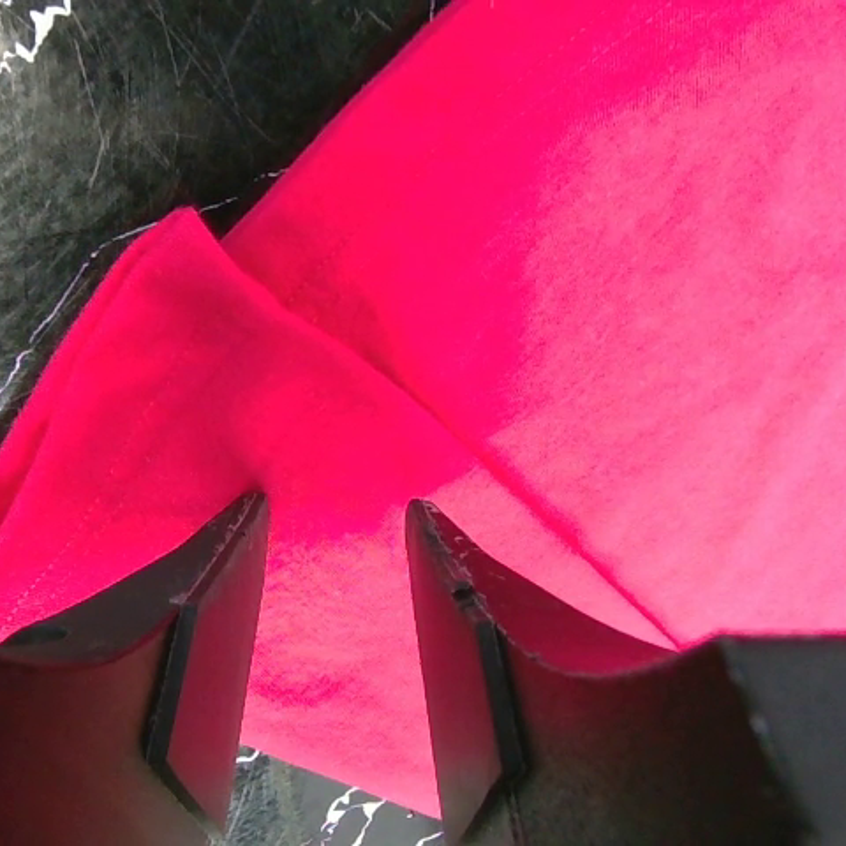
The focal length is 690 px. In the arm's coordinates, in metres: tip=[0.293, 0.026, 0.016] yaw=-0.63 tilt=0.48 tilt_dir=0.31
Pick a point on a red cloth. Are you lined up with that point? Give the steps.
Red cloth: at (568, 295)
Going straight down, the gripper lands at: (324, 504)
Error right in the picture ≈ 0.054 m
Error up in the picture ≈ 0.044 m
Picture right, in the arm's axes = (cos(yaw), sin(yaw)) = (cos(-0.63), sin(-0.63)) = (0.808, -0.589)
Picture up, in the arm's axes = (-sin(yaw), cos(yaw)) = (0.589, 0.808)
Move = error right × picture right + error up × picture up = 0.054 × (0.808, -0.589) + 0.044 × (0.589, 0.808) = (0.070, 0.004) m
Target = tip + move = (0.293, 0.026) + (0.070, 0.004) = (0.363, 0.030) m
Length of the move = √(0.070² + 0.004²) = 0.070 m
Lined up (within 0.02 m)? 0.070 ≥ 0.02, so no
